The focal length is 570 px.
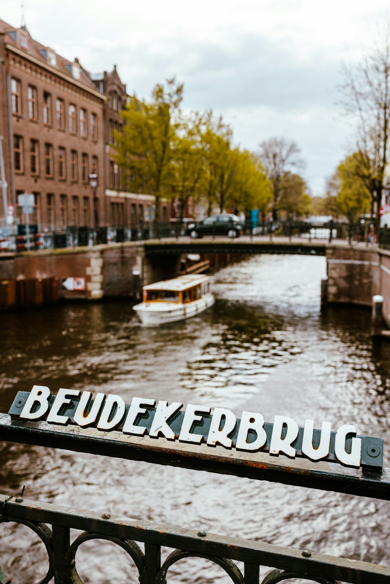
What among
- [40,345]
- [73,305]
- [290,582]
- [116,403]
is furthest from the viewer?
[73,305]

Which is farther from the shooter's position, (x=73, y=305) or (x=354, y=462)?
(x=73, y=305)

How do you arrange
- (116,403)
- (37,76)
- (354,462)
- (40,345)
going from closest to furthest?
1. (354,462)
2. (116,403)
3. (40,345)
4. (37,76)

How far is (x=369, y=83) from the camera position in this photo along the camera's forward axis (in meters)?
33.8

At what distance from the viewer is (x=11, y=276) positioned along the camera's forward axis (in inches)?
1176

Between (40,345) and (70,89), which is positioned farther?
(70,89)

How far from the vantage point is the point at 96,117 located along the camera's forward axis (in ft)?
165

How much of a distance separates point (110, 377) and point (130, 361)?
229 cm

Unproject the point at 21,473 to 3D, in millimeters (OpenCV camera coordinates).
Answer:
(-3408, 3570, 11233)

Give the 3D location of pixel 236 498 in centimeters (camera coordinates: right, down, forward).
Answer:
(76, 381, 1054)

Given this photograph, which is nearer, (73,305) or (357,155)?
(73,305)

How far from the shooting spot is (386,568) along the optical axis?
2.28 meters

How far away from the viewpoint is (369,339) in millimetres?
23421

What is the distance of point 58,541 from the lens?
2.74m

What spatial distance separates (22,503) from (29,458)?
32.3 ft

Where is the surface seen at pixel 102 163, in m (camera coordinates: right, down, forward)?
(-8.31, -11.46, 51.04)

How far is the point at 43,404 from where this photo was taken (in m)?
2.93

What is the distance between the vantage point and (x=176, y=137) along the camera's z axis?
4188 centimetres

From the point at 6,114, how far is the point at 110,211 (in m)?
18.2

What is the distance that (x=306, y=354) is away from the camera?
21421 millimetres

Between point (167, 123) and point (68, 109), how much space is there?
9111mm

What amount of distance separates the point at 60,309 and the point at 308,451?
95.2ft

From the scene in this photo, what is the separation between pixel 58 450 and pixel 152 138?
107 ft
